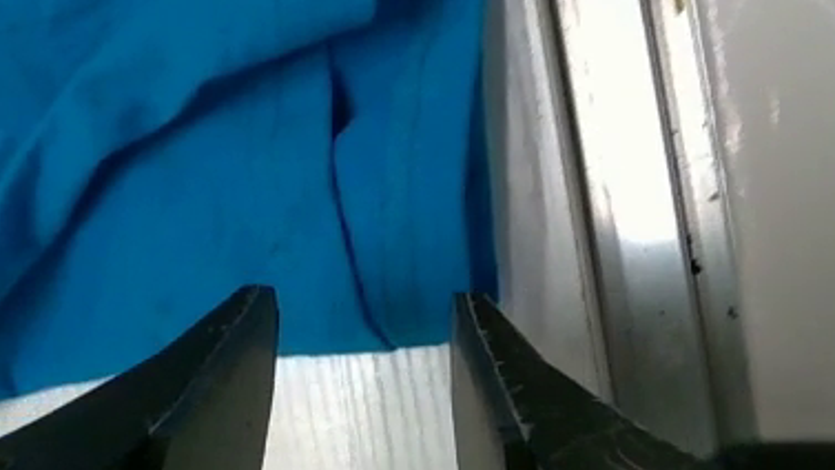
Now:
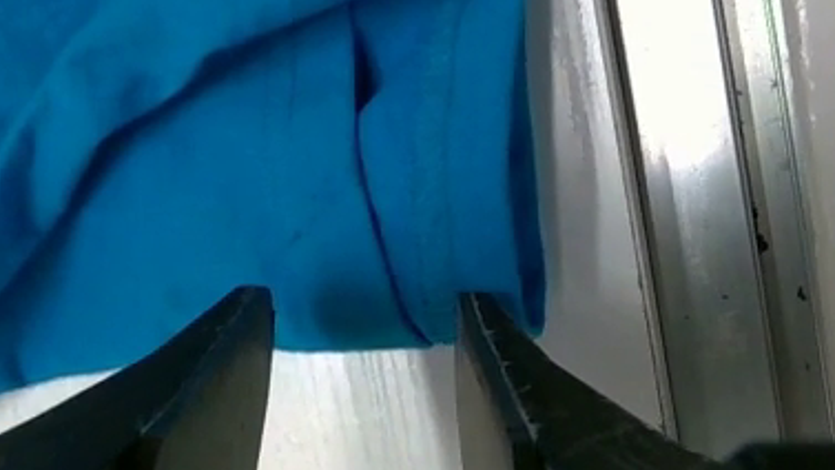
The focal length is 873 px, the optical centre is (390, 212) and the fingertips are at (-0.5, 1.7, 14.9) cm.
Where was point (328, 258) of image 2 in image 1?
[304, 268]
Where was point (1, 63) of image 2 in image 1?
[13, 91]
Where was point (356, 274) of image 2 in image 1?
[328, 283]
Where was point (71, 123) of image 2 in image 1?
[75, 145]
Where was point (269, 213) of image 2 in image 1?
[251, 228]
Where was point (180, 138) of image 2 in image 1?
[173, 162]
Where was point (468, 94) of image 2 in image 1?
[431, 122]
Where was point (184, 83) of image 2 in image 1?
[180, 110]
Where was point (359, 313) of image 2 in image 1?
[330, 320]
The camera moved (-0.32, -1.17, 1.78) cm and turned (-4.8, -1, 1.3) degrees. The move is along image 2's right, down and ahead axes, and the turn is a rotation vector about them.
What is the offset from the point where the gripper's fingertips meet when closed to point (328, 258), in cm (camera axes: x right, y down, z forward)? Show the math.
In image 1: (304, 268)
Lens distortion: small
Corrected for the turn = (304, 268) rotated by (4.8, 1, -1.3) degrees = (320, 197)
Disparity in y = 197 − 258 = -61 px
Pixels from centre = 197 − 212 = -15 px
Depth = (focal length × move down − pixels from centre × move ahead) / disparity = (873 × (-1.17) − (-15) × 1.78) / (-61) = (-1021.41 − (-26.7)) / (-61) = -994.71 / (-61) = 16.3 cm
Right of the camera = (x − centre x) × depth / focal length = (328 − 390) × 16.3 / 873 = -1.2 cm
Down from the camera = (y − centre y) × depth / focal length = (258 − 212) × 16.3 / 873 = 0.9 cm
Offset = (right, down, depth) − fingertips = (-1.2, 0.9, 16.3) − (-0.5, 1.7, 14.9) = (-0.7, -0.8, 1.4) cm
Between the fingers? maybe
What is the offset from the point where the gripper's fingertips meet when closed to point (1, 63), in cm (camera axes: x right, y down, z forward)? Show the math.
In image 1: (13, 91)
Lens distortion: small
Corrected for the turn = (13, 91) rotated by (4.8, 1, -1.3) degrees = (22, 25)
Disparity in y = 25 − 63 = -38 px
Pixels from centre = 25 − 212 = -187 px
Depth = (focal length × move down − pixels from centre × move ahead) / disparity = (873 × (-1.17) − (-187) × 1.78) / (-38) = (-1021.41 − (-332.86)) / (-38) = -688.55 / (-38) = 18.1 cm
Right of the camera = (x − centre x) × depth / focal length = (1 − 390) × 18.1 / 873 = -8.1 cm
Down from the camera = (y − centre y) × depth / focal length = (63 − 212) × 18.1 / 873 = -3.1 cm
Offset = (right, down, depth) − fingertips = (-8.1, -3.1, 18.1) − (-0.5, 1.7, 14.9) = (-7.6, -4.8, 3.2) cm
Between the fingers? no
